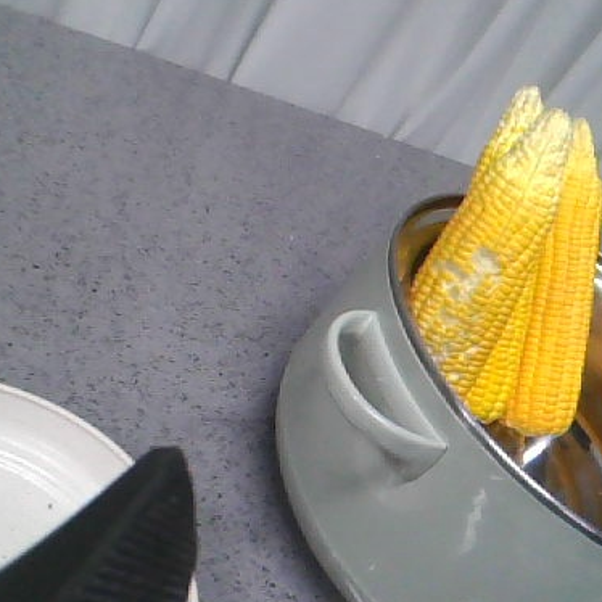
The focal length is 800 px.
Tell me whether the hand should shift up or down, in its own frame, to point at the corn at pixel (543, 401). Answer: down
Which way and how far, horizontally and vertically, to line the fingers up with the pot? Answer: 1.0 inches right; 5.4 inches down
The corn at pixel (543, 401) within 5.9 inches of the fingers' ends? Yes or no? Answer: no
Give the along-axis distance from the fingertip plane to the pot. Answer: about 6.3 inches
